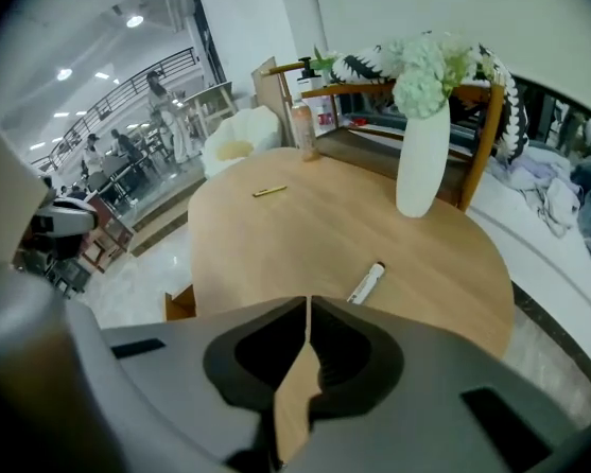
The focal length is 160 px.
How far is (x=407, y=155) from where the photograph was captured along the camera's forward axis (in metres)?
0.201

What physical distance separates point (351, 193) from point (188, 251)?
131.4cm

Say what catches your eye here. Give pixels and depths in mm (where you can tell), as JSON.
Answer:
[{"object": "bottle", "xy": [303, 129], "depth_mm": 434}, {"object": "thin yellowish pen", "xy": [270, 191], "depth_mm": 444}, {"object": "slim marker", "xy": [366, 283], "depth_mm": 212}, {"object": "wooden rack", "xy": [485, 141]}]

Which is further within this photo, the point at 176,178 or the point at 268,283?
the point at 176,178

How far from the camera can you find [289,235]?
318 millimetres

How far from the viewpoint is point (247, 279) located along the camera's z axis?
0.278 meters

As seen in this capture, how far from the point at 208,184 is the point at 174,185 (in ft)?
5.277

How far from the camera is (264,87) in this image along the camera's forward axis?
1.131 meters

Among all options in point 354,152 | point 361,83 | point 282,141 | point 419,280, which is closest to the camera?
point 419,280

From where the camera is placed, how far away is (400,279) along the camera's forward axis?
20.2 cm

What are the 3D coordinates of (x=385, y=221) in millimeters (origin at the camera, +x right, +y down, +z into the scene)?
(169, -27, 273)

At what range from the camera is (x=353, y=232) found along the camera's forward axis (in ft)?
0.916

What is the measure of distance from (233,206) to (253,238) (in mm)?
168

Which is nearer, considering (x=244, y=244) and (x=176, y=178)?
(x=244, y=244)

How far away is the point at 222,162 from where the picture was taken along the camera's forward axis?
52.43 inches

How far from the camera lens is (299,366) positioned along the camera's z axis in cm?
17.3

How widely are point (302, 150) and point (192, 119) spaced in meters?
2.396

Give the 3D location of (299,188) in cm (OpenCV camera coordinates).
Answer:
(1.0, -13.0, 42.0)
